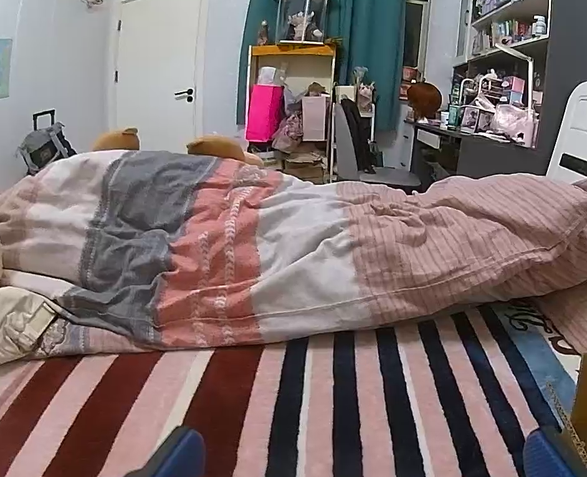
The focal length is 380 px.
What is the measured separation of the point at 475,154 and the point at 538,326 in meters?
0.997

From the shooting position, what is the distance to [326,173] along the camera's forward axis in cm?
271.2

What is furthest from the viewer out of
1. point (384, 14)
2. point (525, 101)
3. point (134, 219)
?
point (384, 14)

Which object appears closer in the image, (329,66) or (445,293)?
(445,293)

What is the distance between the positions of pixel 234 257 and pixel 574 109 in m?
1.432

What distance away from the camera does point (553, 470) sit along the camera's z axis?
0.228ft

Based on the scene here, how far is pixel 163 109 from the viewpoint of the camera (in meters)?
3.036

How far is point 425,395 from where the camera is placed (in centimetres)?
44.3

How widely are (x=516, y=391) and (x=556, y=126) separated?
134.1 centimetres

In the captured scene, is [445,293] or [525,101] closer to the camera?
[445,293]

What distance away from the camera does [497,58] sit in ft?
6.137

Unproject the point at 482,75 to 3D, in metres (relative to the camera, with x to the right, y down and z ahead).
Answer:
(1.128, -1.106, 2.089)

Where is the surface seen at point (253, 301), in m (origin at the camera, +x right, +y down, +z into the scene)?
(-0.059, 0.090, 0.552)

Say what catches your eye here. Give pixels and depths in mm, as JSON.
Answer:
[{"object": "rolled duvet", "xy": [305, 258], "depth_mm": 581}, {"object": "striped blanket", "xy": [305, 457], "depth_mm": 356}]

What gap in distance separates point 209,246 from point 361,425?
0.342m

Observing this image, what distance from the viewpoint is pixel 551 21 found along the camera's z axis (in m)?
1.135

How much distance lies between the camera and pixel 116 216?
2.154 ft

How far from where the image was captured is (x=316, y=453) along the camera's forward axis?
361mm
